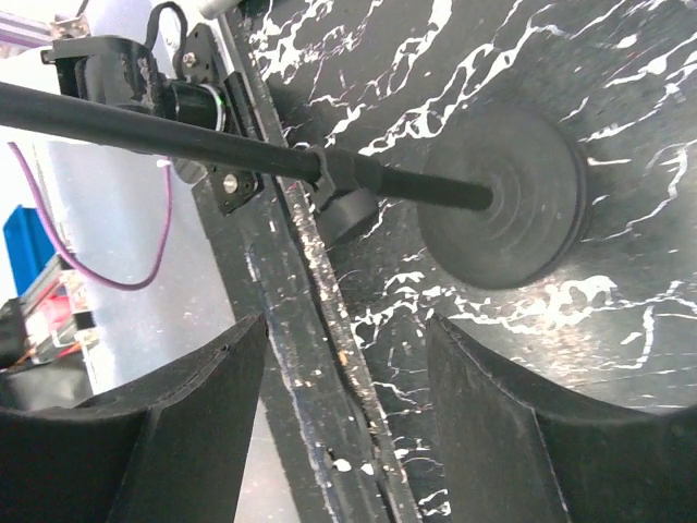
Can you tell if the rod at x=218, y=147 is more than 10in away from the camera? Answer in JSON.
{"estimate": false}
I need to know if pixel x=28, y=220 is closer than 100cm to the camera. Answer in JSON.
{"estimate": false}
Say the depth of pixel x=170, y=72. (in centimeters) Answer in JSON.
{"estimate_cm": 50.3}
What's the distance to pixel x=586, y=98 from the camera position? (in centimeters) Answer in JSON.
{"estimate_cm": 24.9}
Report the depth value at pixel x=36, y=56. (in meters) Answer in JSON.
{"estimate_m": 0.332}
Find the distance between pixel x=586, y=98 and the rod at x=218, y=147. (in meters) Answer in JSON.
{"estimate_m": 0.216}
